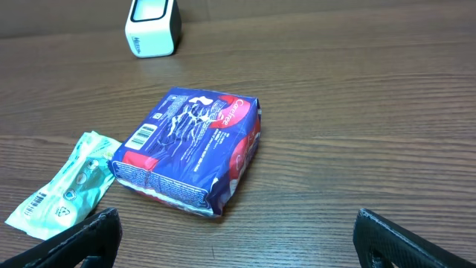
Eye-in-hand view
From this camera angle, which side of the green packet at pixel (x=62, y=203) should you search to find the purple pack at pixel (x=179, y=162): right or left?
Right
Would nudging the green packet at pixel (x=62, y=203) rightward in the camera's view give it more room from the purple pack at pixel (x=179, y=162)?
No
